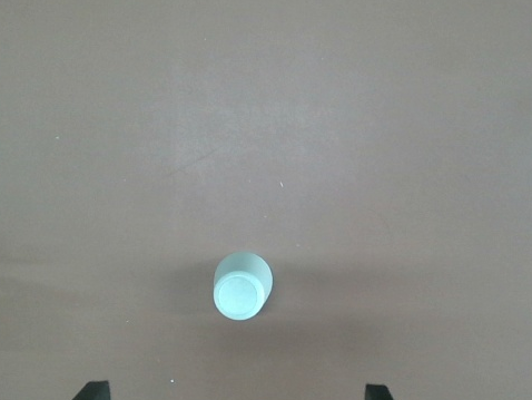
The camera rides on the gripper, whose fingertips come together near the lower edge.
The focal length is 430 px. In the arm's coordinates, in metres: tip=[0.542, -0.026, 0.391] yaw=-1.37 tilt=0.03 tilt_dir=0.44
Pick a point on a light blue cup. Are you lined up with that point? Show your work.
Light blue cup: at (242, 277)
Going straight down, the gripper lands at: (262, 258)
Offset right in the picture ≈ -0.020 m
Offset up in the picture ≈ -0.010 m
Picture right, in the arm's axes = (cos(yaw), sin(yaw)) = (cos(-1.37), sin(-1.37)) = (0.199, -0.980)
Picture up, in the arm's axes = (-sin(yaw), cos(yaw)) = (0.980, 0.199)
Move = offset right · picture right + offset up · picture up = -0.020 · (0.199, -0.980) + (-0.010) · (0.980, 0.199) = (-0.014, 0.018) m
New position = tip + move = (0.542, -0.026) + (-0.014, 0.018) = (0.528, -0.008) m
Length of the move = √((-0.014)² + 0.018²) = 0.023 m
Lined up (within 0.02 m)? 0.023 ≥ 0.02, so no
